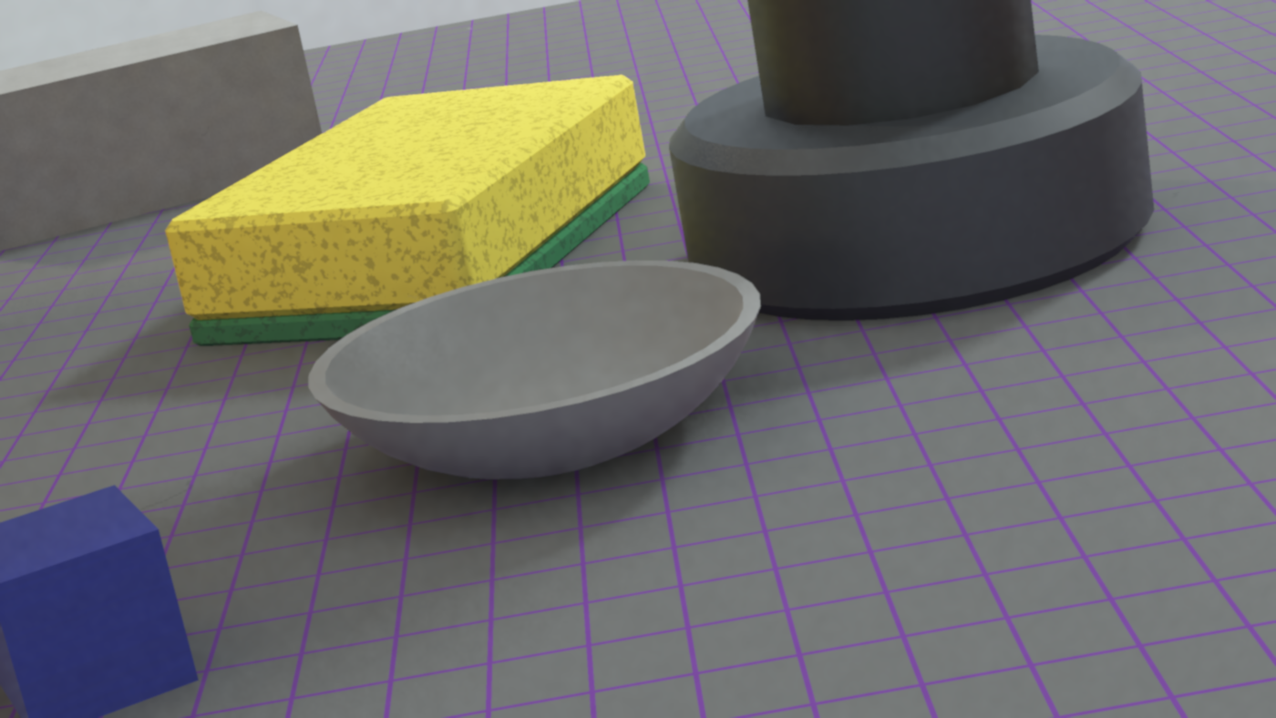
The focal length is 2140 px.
### How far do you reckon the sponge at pixel (407, 209) is from the bowl at pixel (539, 364)?
Approximately 2.3 inches.

### How far do you reckon the spot at pixel (372, 639) is from the spot at pixel (3, 63)?
Approximately 124.3 inches.

### How far do you reckon the spot at pixel (457, 391) is from the spot at pixel (1171, 548)?
Approximately 5.9 inches.

### How far do you reckon the spot at pixel (221, 559) is from the spot at pixel (925, 524)?
Approximately 4.7 inches.

